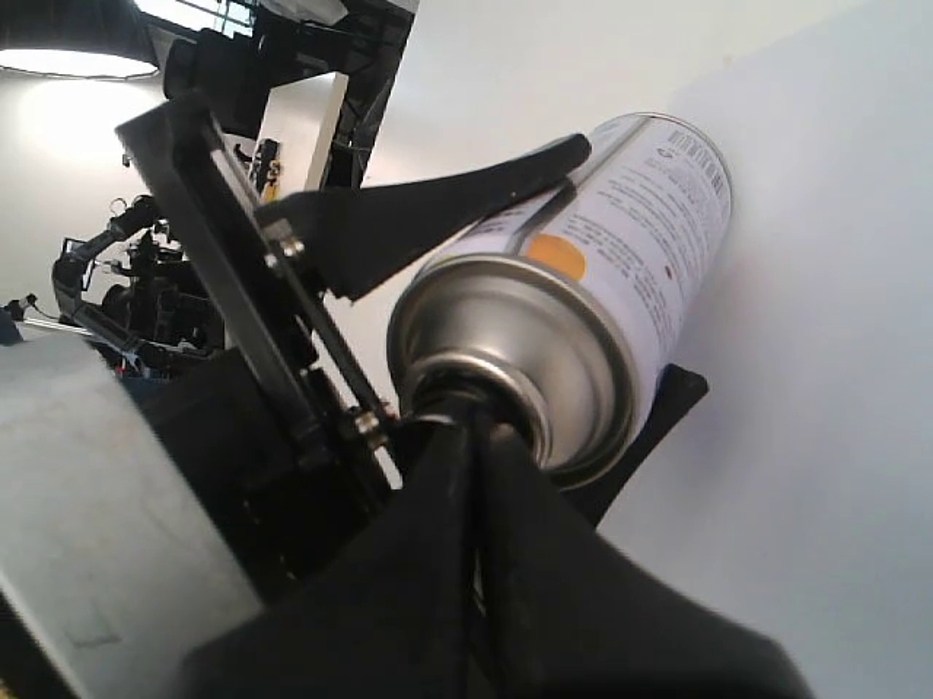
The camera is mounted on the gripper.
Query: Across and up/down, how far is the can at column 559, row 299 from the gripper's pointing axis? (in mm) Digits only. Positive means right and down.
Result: [16, -30]
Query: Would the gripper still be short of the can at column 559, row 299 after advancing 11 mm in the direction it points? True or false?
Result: True
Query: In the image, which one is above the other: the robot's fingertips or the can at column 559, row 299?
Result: The can at column 559, row 299
